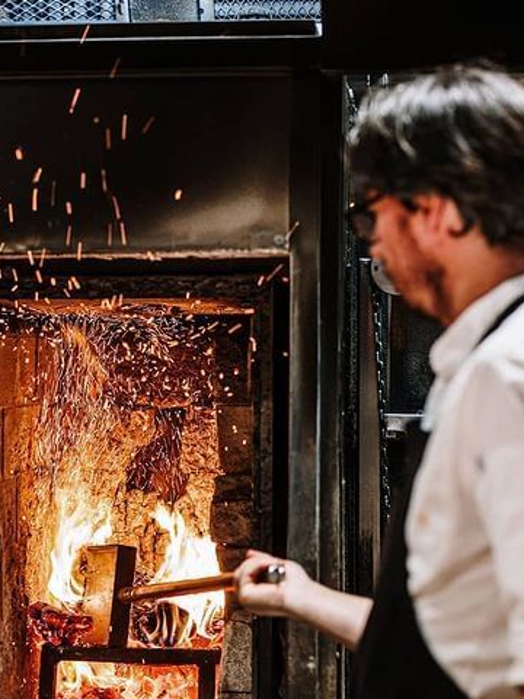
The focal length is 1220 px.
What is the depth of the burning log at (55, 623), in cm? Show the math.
Opposite edges: (27, 609), (91, 627)
Real size ~ 28.8 cm
Apparent size = sqrt((91 - 27)**2 + (627 - 609)**2) = 66 px
Distance = focal length * real size / apparent size = 1220 * 28.8 / 66 = 532.4 cm
